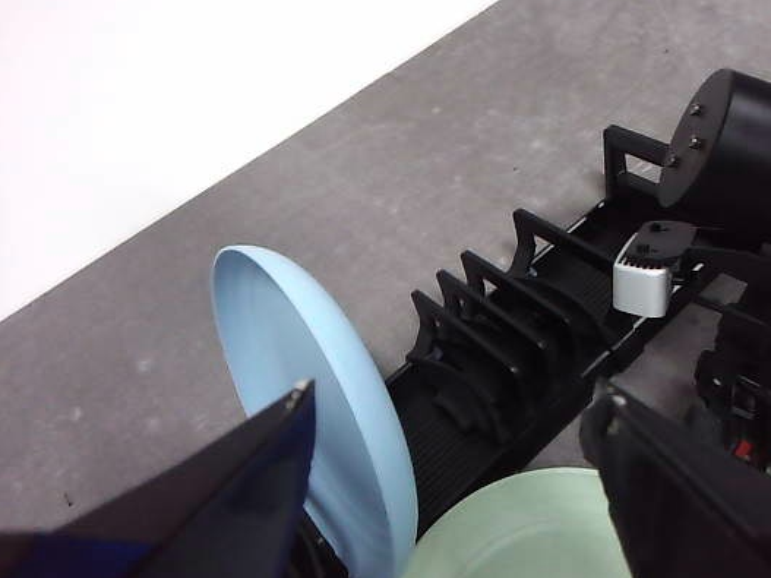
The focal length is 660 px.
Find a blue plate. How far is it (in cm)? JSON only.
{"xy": [286, 332], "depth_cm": 40.8}
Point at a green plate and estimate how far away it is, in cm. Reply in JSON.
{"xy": [525, 546], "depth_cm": 39.1}
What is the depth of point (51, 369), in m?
0.617
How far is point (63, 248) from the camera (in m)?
0.703
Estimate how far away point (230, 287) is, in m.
0.412
